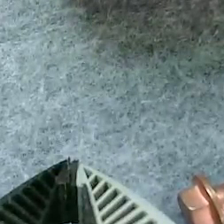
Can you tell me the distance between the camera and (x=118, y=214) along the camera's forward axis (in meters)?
0.104

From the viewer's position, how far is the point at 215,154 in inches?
5.46

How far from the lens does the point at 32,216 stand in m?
0.101

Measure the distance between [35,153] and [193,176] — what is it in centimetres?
5.5

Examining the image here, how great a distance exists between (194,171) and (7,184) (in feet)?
0.211

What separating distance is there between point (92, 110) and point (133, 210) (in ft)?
0.157

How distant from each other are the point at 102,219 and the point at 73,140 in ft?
0.142

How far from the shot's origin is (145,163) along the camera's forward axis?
0.139 metres

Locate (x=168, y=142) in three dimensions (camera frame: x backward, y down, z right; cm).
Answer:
(-14.0, 1.1, 1.9)

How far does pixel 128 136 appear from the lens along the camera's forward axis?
0.141 m

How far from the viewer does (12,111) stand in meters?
0.145

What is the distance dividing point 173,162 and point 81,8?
6.7 centimetres

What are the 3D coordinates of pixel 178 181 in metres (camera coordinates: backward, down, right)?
(-0.137, 0.023, 0.022)

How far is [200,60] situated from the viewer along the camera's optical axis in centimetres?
14.6

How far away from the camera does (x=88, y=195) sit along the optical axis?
0.374 feet

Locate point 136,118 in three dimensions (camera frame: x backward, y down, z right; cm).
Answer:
(-14.3, 0.2, 0.9)

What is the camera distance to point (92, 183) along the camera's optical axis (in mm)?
120

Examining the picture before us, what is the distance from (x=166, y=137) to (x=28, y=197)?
0.054 metres
